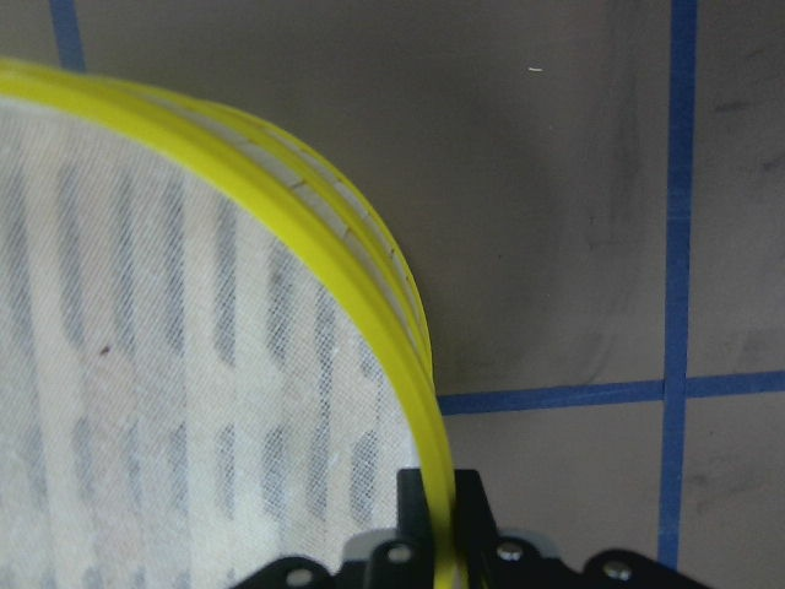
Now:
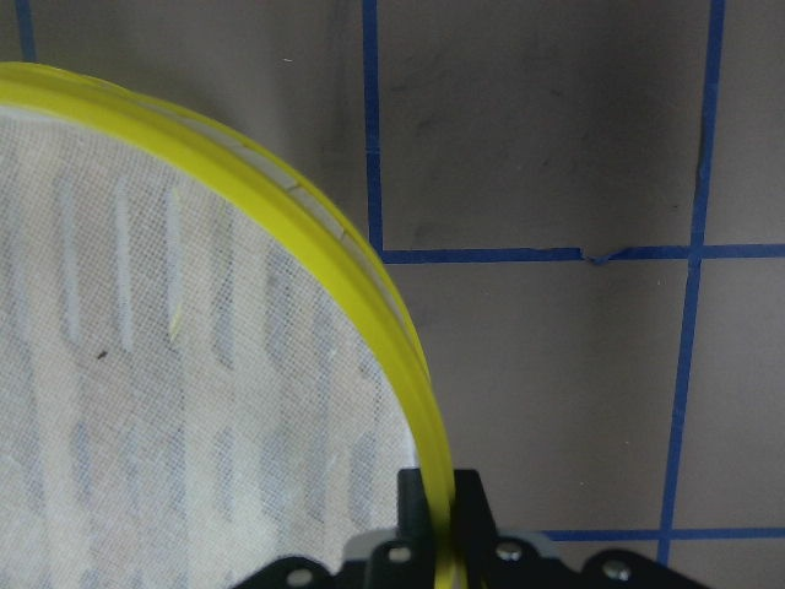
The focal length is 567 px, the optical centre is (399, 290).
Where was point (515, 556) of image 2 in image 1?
on the gripper
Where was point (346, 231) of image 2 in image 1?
moved
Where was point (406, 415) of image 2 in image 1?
moved
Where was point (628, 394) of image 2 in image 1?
out of view
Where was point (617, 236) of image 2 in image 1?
out of view
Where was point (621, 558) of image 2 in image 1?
on the gripper
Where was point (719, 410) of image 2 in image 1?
out of view
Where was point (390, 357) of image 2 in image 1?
moved
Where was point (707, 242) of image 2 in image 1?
out of view
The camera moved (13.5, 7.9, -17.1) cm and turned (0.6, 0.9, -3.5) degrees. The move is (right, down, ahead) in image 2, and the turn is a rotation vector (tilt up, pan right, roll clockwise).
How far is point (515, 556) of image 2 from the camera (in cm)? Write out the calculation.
In image 1: it moves with the camera, so can't triangulate
Depth by eye ~ 11.1 cm
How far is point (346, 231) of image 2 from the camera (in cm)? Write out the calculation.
In image 1: it moved, so can't triangulate
Depth by eye ~ 13.6 cm
